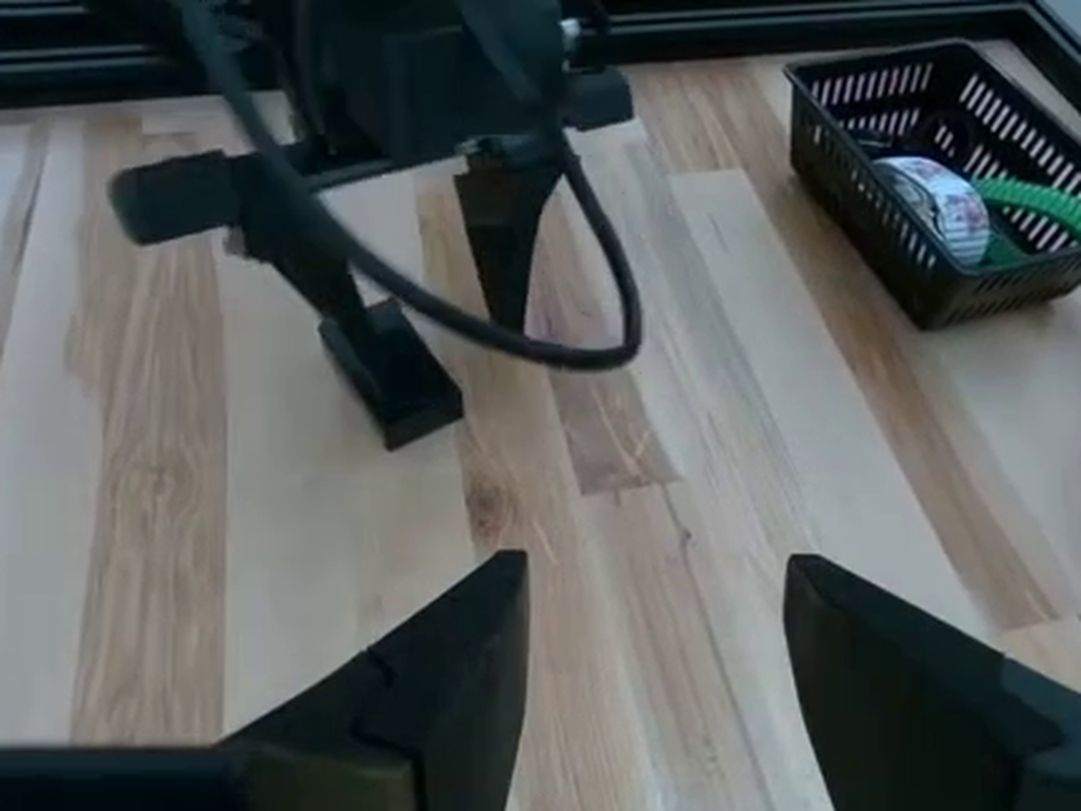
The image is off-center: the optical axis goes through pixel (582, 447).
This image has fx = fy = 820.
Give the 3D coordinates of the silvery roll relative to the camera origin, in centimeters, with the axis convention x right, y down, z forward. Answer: (14.8, -10.6, 34.3)
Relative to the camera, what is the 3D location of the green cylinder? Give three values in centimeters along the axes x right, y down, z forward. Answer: (20.5, -11.3, 36.6)
